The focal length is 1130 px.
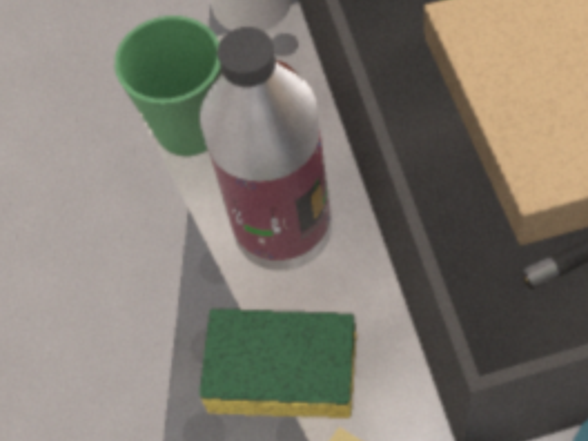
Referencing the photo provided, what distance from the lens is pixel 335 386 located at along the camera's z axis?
67.7cm

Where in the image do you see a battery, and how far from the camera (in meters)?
(560, 263), 0.720 meters

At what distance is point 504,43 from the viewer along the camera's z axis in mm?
707

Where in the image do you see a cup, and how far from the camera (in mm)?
(170, 72), 803 mm

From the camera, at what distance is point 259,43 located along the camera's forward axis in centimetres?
60.8

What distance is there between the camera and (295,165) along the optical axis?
0.654 meters

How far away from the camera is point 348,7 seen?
2.805ft

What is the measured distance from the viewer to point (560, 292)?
2.378 feet
